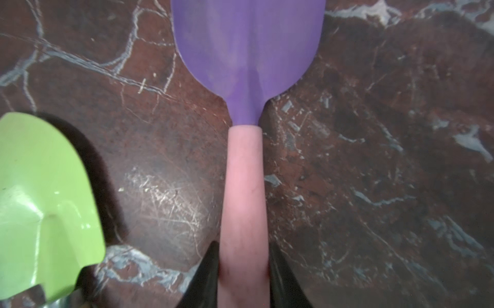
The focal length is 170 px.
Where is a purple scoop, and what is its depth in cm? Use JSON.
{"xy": [247, 44], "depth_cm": 9.5}
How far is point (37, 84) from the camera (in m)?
0.108
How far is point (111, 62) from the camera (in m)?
0.107
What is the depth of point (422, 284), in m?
0.105
